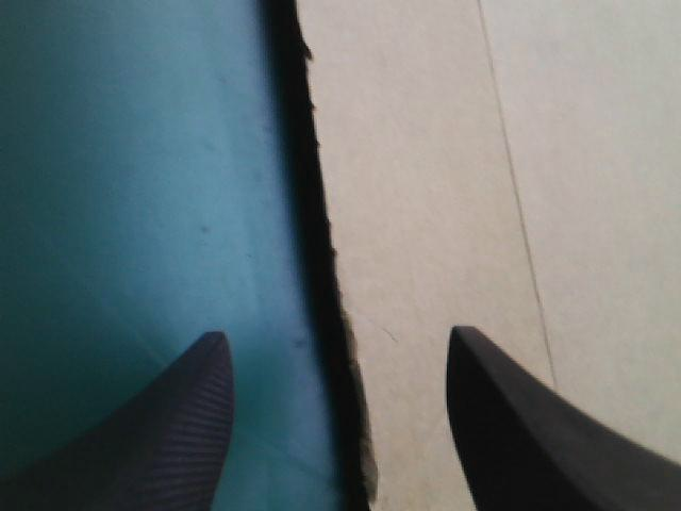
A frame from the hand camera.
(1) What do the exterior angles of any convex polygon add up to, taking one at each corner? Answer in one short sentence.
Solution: They add up to 360 degrees.
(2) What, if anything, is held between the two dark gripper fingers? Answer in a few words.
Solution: Nothing
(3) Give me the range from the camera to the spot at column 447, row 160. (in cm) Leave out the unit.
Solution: 22.5
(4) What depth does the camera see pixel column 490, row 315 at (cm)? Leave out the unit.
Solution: 22.1
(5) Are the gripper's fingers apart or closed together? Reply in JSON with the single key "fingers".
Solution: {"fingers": "apart"}
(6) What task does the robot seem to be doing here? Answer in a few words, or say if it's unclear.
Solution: Unclear; no task is evident
